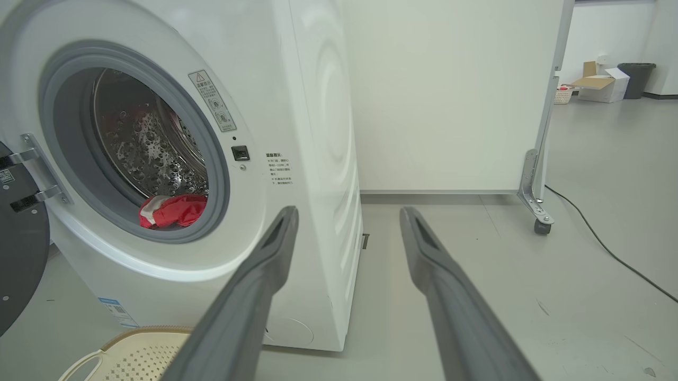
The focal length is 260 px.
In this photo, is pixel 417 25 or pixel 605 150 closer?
pixel 417 25

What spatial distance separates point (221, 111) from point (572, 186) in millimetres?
1281

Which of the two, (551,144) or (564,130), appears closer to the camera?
(551,144)

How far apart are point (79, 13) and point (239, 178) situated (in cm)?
26.9

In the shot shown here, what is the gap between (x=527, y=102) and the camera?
2.469 feet

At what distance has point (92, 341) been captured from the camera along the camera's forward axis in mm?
619

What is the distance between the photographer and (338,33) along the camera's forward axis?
0.524m

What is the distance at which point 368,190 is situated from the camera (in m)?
1.021

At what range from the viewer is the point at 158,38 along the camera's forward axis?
0.291 meters

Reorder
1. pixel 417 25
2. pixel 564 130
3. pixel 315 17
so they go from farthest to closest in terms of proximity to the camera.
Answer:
pixel 564 130, pixel 417 25, pixel 315 17

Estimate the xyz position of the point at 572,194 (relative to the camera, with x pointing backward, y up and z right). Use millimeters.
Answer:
(-952, -22, 895)

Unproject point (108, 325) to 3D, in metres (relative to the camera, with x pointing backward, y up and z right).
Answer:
(-0.655, -0.358, -0.600)

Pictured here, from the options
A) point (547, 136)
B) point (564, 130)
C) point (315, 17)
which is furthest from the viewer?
point (564, 130)

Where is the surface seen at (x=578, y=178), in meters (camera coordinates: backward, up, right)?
(-1.050, 0.047, 1.012)

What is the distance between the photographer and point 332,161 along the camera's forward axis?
0.468 m

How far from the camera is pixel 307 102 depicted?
33.6 centimetres

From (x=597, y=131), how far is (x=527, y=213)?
111.1 centimetres

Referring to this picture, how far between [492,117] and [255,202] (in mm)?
770

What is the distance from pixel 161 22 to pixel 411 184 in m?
0.858

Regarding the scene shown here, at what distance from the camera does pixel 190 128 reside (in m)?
0.338

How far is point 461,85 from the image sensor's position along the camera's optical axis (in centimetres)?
76.6

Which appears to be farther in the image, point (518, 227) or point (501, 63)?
point (518, 227)

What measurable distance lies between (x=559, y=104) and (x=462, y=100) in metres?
1.929
